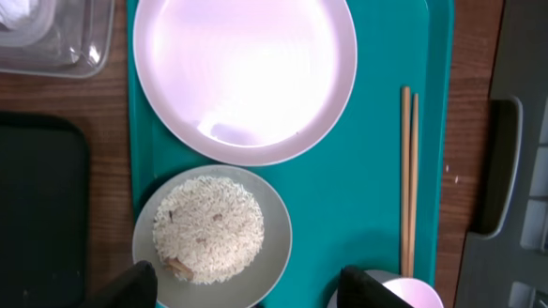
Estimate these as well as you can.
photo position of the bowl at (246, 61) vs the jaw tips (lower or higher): higher
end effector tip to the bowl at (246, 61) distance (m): 0.212
